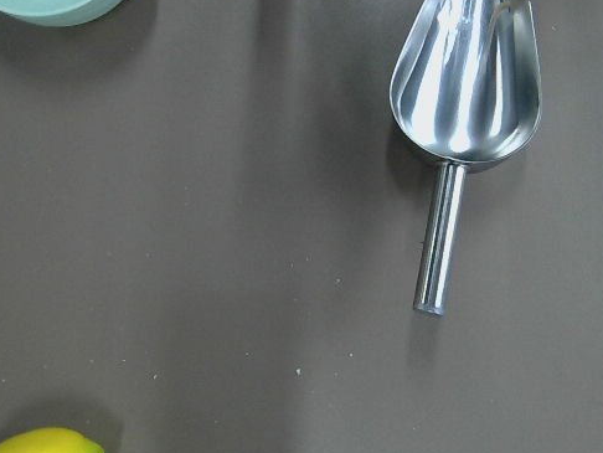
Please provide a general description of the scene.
A shiny metal scoop with a cylindrical handle lies on a grey-brown surface dotted with small pale specks. Part of a rounded, pale green object is visible at the top left corner. Part of a smooth, rounded yellow object is visible at the bottom left corner.

Order the spot at column 442, row 267 and the spot at column 189, row 168 by distance to the camera: which is closest?
That would be the spot at column 442, row 267.

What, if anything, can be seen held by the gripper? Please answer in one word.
Nothing

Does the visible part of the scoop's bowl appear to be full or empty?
The visible part of the scoop's bowl appears to be empty.

